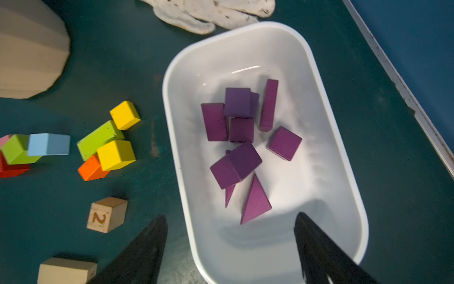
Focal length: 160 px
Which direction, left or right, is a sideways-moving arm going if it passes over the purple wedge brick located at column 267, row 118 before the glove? Left
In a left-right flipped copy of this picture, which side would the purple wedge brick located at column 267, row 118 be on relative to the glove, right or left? Left
